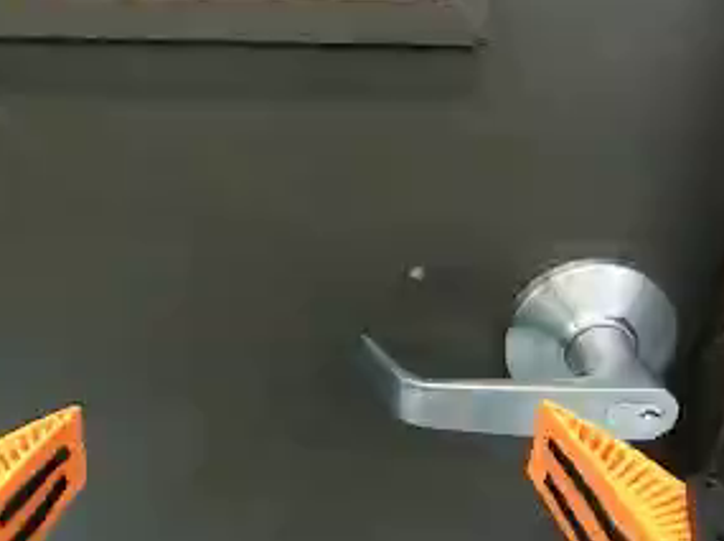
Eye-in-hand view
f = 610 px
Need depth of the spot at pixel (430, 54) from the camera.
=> 28.2 cm.
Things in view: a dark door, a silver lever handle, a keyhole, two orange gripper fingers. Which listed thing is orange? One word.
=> Fingers
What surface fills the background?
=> A dark grey door
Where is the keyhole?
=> The keyhole is in the lever handle, near its right end.
